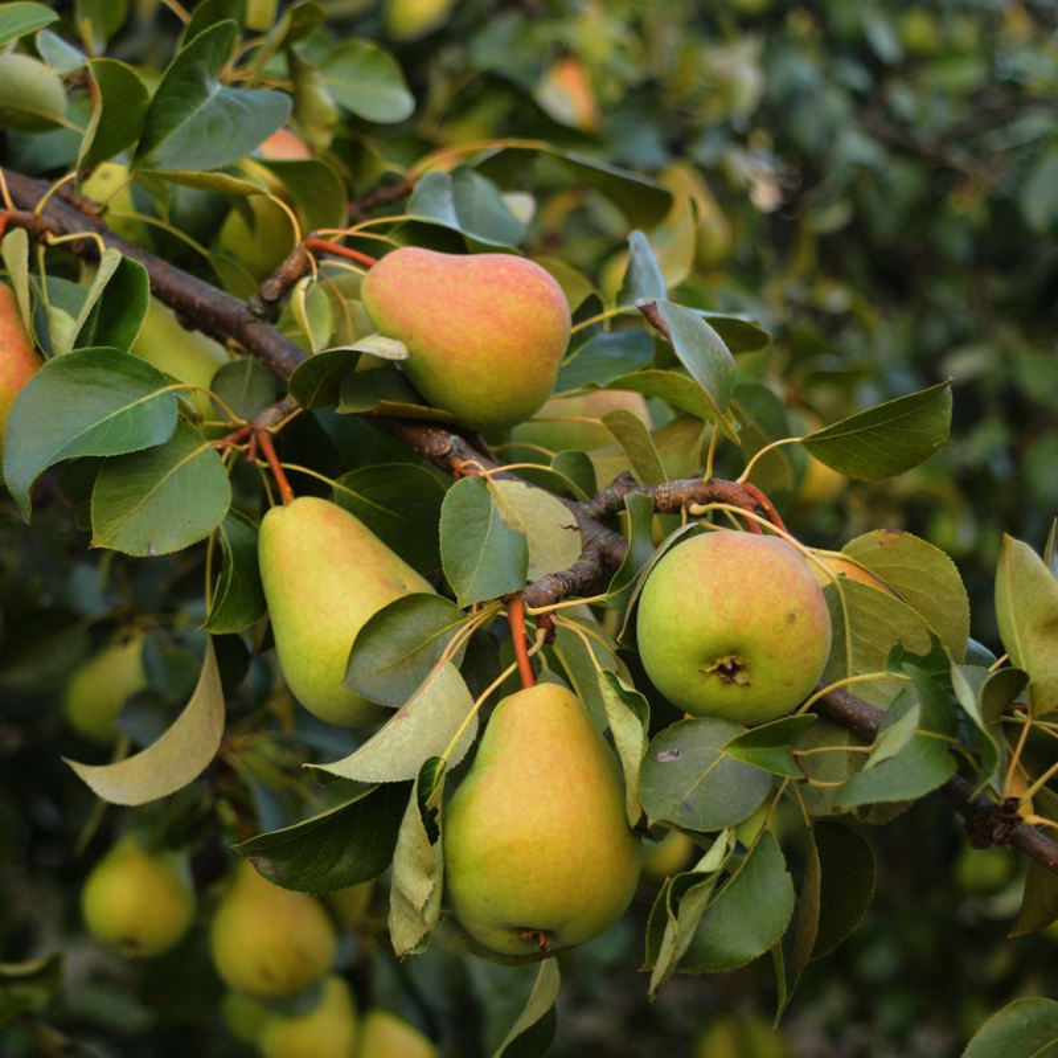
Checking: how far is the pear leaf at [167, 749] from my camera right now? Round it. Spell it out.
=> Twenty-six inches.
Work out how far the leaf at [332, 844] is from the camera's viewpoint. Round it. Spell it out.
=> Twenty-three inches.
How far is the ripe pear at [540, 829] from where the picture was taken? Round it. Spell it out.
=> Twenty-two inches.
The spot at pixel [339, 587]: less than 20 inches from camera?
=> No.
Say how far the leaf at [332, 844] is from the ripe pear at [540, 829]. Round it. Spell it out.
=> Three inches.
